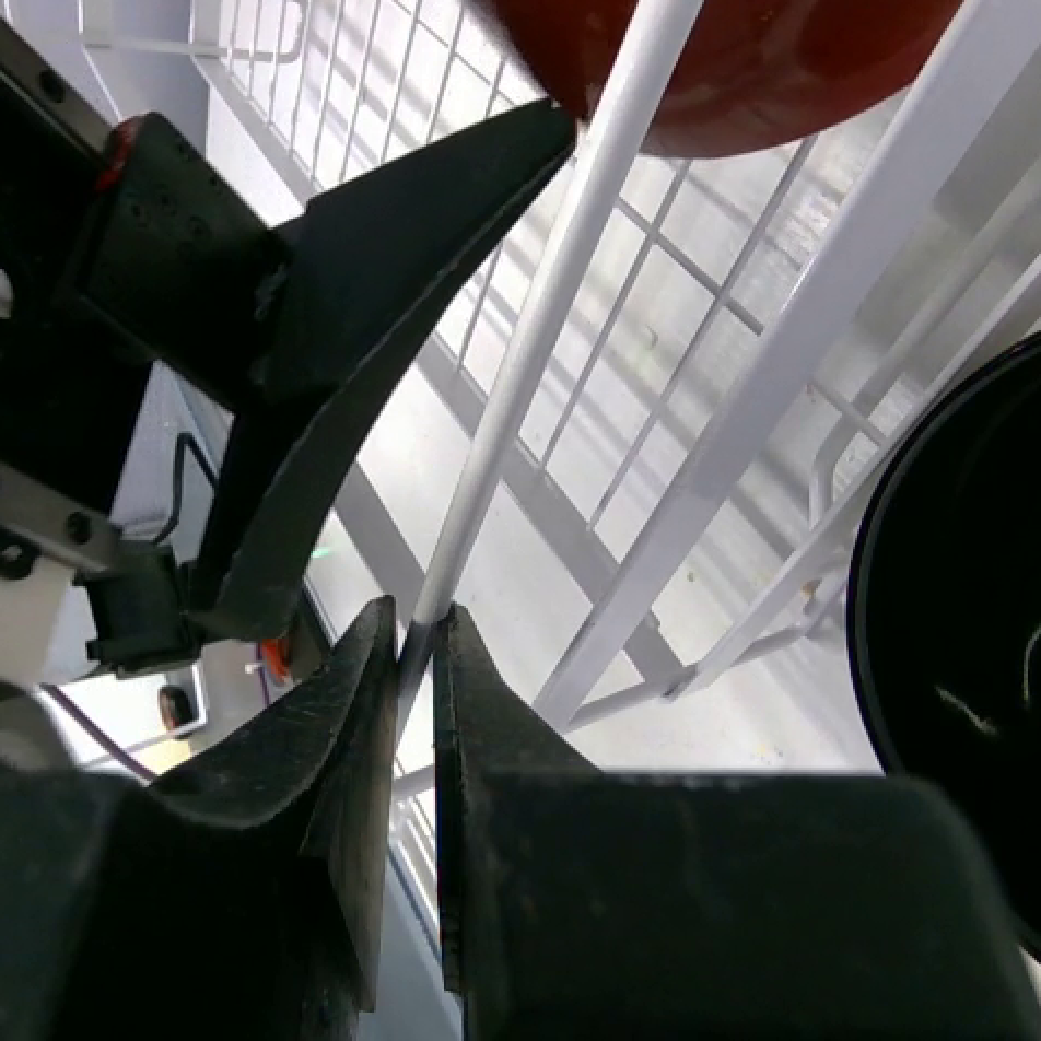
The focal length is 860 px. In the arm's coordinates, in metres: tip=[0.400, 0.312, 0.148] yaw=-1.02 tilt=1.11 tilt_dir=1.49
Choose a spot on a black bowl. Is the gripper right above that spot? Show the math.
Black bowl: at (993, 696)
Where the gripper would land: (890, 497)
Gap right in the image ≈ 0.050 m
Gap up in the image ≈ -0.020 m
Image right, in the arm's axes = (cos(yaw), sin(yaw)) = (cos(-1.02), sin(-1.02)) = (0.523, -0.852)
Image up, in the arm's axes = (-sin(yaw), cos(yaw)) = (0.852, 0.523)
Move = gap right × image right + gap up × image up = 0.050 × (0.523, -0.852) + (-0.020) × (0.852, 0.523) = (0.009, -0.053) m
New position = tip + move = (0.400, 0.312) + (0.009, -0.053) = (0.409, 0.259) m
Distance to move = √(0.009² + (-0.053)²) = 0.054 m
Lined up (within 0.02 m)? 0.054 ≥ 0.02, so no
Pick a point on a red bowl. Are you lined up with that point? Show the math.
Red bowl: at (779, 66)
Where the gripper would land: (890, 497)
Gap right in the image ≈ 0.016 m, after correcting for the viewing angle (in raw pixels, the point is left of the landing spot)
Gap up in the image ≈ 0.089 m
Image right, in the arm's axes = (cos(yaw), sin(yaw)) = (cos(-1.02), sin(-1.02)) = (0.523, -0.852)
Image up, in the arm's axes = (-sin(yaw), cos(yaw)) = (0.852, 0.523)
Move = gap right × image right + gap up × image up = 0.016 × (0.523, -0.852) + 0.089 × (0.852, 0.523) = (0.084, 0.033) m
New position = tip + move = (0.400, 0.312) + (0.084, 0.033) = (0.484, 0.345) m
Distance to move = √(0.084² + 0.033²) = 0.090 m
Lined up (within 0.02 m)? 0.090 ≥ 0.02, so no
